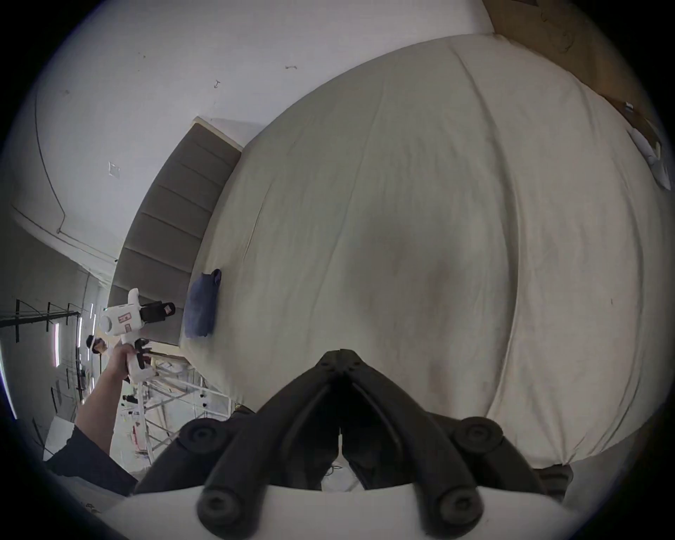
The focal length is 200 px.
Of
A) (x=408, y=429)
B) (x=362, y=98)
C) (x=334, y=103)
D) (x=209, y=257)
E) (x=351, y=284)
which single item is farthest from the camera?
(x=209, y=257)

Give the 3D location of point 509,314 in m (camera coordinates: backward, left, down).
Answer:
(-0.139, -0.162, 0.042)

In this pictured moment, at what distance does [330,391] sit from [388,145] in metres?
0.352

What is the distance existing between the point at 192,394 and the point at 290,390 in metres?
2.096

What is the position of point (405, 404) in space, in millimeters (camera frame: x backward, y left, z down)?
(-60, -25, 49)

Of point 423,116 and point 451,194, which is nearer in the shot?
point 451,194

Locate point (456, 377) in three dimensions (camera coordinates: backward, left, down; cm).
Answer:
(-15.1, -11.3, 10.2)

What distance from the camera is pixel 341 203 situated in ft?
1.007

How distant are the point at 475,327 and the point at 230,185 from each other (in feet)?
3.266

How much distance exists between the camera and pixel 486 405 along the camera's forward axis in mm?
124

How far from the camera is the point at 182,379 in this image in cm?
135.3

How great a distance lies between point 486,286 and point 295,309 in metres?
0.252

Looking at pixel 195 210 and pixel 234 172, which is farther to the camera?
pixel 234 172

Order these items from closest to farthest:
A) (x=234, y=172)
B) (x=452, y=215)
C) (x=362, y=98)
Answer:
1. (x=452, y=215)
2. (x=362, y=98)
3. (x=234, y=172)

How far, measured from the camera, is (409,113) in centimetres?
28.6

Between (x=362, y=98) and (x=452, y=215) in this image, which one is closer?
(x=452, y=215)

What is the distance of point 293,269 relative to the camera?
12.75 inches

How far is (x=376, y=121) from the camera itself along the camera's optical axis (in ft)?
1.084

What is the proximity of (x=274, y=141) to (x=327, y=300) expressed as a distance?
700 mm

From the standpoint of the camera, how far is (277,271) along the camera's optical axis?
348 millimetres

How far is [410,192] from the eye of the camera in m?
0.240

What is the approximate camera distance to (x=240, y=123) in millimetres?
855

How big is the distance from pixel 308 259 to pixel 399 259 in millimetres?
146
